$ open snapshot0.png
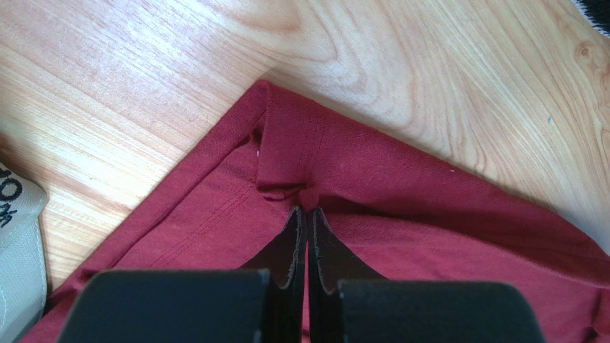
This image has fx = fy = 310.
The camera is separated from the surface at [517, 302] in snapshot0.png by 3.1 centimeters.
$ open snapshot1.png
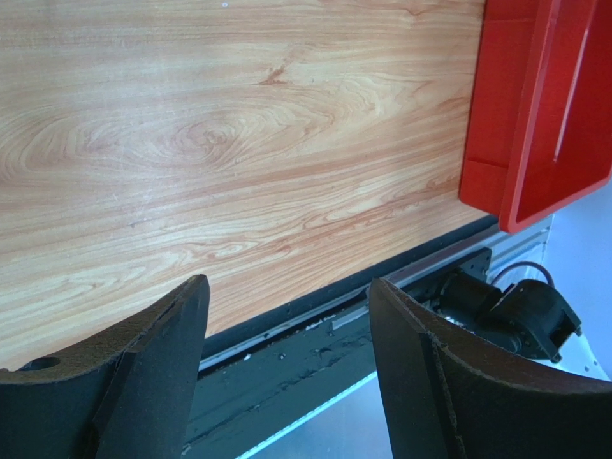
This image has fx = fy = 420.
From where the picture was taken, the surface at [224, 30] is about 27.4 centimeters away.
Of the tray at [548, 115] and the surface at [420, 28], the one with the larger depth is the tray at [548, 115].
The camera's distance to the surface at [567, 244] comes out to 72.1 centimeters.
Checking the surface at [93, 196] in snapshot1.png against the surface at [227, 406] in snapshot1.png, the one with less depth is the surface at [93, 196] in snapshot1.png.
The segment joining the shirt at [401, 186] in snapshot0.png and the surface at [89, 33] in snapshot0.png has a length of 15.0 centimeters.
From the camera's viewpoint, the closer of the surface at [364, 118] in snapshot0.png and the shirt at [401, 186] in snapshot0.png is the surface at [364, 118] in snapshot0.png.
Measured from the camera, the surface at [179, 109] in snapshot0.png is 12.8 centimeters away.
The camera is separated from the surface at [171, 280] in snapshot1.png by 31.0 centimeters.
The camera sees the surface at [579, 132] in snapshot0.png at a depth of 16.3 centimeters.
